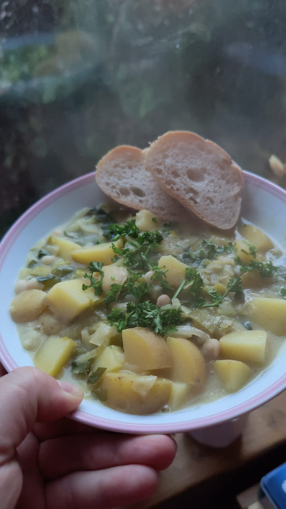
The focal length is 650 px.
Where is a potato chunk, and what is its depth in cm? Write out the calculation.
Pixel: (135, 392)
Edges: (100, 387), (169, 396)
Size in pixels = √((169 - 100)² + (396 - 387)²) = 70 px
Physical size ≈ 3.8 cm
Depth = focal length × physical size / size in pixels = 650 × 3.8 / 70 = 35.3 cm
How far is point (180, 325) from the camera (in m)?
0.384
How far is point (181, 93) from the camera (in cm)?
51.3
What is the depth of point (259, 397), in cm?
34.5
